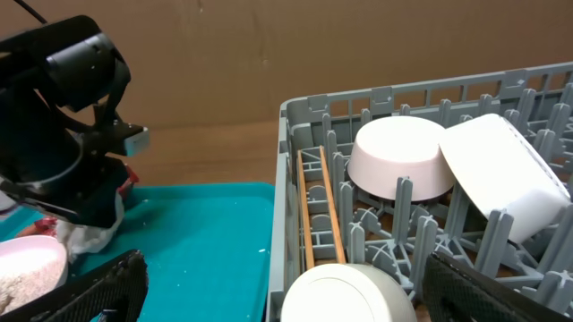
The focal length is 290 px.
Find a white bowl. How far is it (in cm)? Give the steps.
Pixel: (508, 180)
Edge pixels: (463, 123), (544, 227)
Size in the image = sqrt((544 - 463)^2 + (227 - 123)^2) = 132 px
Actual size ≈ 10.2 cm
Depth = focal length * actual size / size in the image = 290 * 10.2 / 132 = 22.4 cm
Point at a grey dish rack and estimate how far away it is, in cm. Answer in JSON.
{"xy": [525, 94], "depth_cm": 38.2}
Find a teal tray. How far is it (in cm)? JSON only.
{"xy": [198, 227], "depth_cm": 36.8}
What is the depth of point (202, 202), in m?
0.414
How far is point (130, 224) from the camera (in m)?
0.392
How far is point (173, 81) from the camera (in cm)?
62.0
